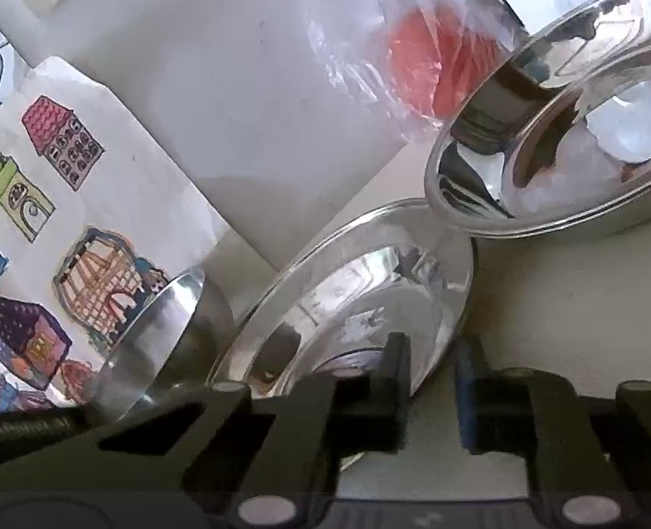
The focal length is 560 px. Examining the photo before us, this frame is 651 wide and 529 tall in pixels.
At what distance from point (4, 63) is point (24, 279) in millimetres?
150

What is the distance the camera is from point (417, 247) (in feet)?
0.708

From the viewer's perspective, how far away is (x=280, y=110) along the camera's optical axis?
0.360m

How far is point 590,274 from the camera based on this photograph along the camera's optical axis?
167mm

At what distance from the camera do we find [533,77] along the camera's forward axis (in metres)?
0.245

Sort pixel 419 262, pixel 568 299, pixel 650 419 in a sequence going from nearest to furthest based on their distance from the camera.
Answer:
pixel 650 419, pixel 568 299, pixel 419 262

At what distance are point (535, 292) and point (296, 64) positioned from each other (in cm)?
24.1

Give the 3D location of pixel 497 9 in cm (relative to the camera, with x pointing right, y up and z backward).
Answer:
(9.7, 14.9, -28.7)

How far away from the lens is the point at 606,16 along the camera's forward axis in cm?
22.4

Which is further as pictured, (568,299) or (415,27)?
(415,27)

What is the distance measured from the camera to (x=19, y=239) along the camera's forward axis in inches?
13.82

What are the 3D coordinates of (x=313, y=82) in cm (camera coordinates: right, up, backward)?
(-1.0, 12.1, -35.8)

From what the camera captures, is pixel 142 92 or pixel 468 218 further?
pixel 142 92

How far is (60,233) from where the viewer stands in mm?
357

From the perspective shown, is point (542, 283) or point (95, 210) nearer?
point (542, 283)

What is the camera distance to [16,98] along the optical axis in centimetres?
32.0

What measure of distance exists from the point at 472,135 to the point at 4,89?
0.305 metres

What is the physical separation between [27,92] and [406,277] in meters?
0.281

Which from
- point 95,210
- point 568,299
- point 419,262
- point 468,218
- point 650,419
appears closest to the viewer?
point 650,419

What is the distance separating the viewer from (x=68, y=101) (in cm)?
32.8

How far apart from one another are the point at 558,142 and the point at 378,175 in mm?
165

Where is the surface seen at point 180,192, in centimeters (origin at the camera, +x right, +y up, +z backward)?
(-9.9, 4.6, -36.5)

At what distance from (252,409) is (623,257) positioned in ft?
0.423
